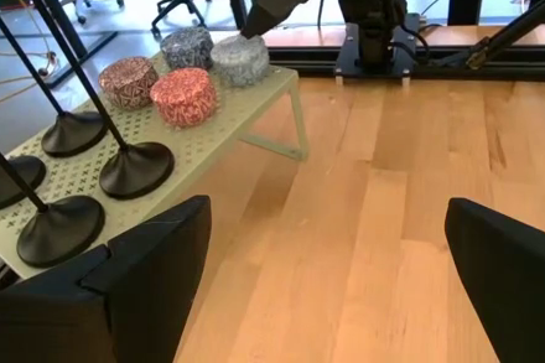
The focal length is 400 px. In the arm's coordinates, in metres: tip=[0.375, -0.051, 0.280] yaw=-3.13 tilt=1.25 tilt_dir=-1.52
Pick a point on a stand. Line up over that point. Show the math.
Stand: at (224, 129)
Going straight down, the gripper lands: below the picture
Offset right in the picture ≈ -0.094 m
Offset up in the picture ≈ 0.252 m
Picture right, in the arm's axes = (cos(yaw), sin(yaw)) = (cos(-3.13), sin(-3.13)) = (-1.000, -0.012)
Picture up, in the arm's axes = (-sin(yaw), cos(yaw)) = (0.012, -1.000)
Move = offset right × picture right + offset up × picture up = -0.094 × (-1.000, -0.012) + 0.252 × (0.012, -1.000) = (0.097, -0.251) m
Goal = tip + move = (0.375, -0.051) + (0.097, -0.251) = (0.472, -0.302) m
Distance to move = √(0.097² + (-0.251)²) = 0.269 m
Lined up already (within 0.02 m)? 0.269 ≥ 0.02, so no
